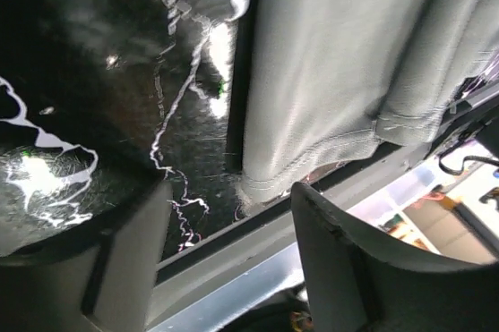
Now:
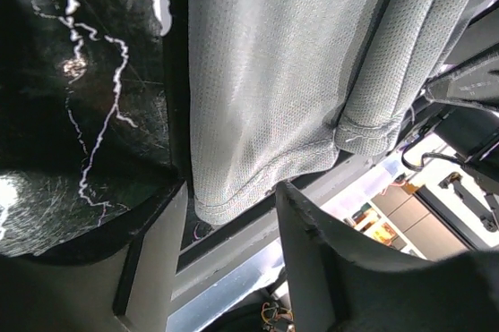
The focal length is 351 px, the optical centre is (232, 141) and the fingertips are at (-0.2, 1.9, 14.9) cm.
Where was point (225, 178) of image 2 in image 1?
[272, 156]
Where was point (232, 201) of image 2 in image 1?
[277, 179]
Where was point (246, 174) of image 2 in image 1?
[291, 154]
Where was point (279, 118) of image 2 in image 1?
[324, 104]
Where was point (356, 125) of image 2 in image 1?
[395, 115]
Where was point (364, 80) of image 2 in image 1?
[406, 71]
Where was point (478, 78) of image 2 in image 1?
out of view
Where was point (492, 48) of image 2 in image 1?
out of view
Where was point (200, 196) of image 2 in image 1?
[248, 171]
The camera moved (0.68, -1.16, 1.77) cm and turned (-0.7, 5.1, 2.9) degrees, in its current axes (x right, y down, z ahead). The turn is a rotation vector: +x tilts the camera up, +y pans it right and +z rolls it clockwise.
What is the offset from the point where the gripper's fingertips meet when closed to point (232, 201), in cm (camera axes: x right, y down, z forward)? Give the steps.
Same point in image 1: (277, 179)
Lens distortion: small
With the camera's turn undone = (277, 179) rotated by (0.7, -5.1, -2.9) degrees = (247, 173)
Parallax in y = 173 - 201 = -28 px
Pixels from centre = 173 - 141 = 32 px
Depth = (focal length * move down - pixels from centre * move ahead) / parallax = (351 * (-1.16) - 32 * 1.77) / (-28) = (-407.16 - 56.64) / (-28) = -463.8 / (-28) = 16.6 cm
Right of the camera = (x - centre x) * depth / focal length = (232 - 232) * 16.6 / 351 = 0.0 cm
Down from the camera = (y - centre y) * depth / focal length = (201 - 141) * 16.6 / 351 = 2.8 cm
Offset = (right, down, depth) - fingertips = (0.0, 2.8, 16.6) - (-0.2, 1.9, 14.9) = (0.2, 0.9, 1.7) cm
Is that point where the fingertips would close? no
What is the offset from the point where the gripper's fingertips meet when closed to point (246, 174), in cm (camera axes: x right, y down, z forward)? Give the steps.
Same point in image 1: (291, 154)
Lens distortion: small
With the camera's turn undone = (291, 154) rotated by (0.7, -5.1, -2.9) degrees = (260, 147)
Parallax in y = 147 - 174 = -27 px
Pixels from centre = 147 - 141 = 6 px
Depth = (focal length * move down - pixels from centre * move ahead) / parallax = (351 * (-1.16) - 6 * 1.77) / (-27) = (-407.16 - 10.62) / (-27) = -417.78 / (-27) = 15.5 cm
Right of the camera = (x - centre x) * depth / focal length = (246 - 232) * 15.5 / 351 = 0.6 cm
Down from the camera = (y - centre y) * depth / focal length = (174 - 141) * 15.5 / 351 = 1.5 cm
Offset = (right, down, depth) - fingertips = (0.6, 1.5, 15.5) - (-0.2, 1.9, 14.9) = (0.8, -0.4, 0.6) cm
Is that point where the fingertips would close? maybe
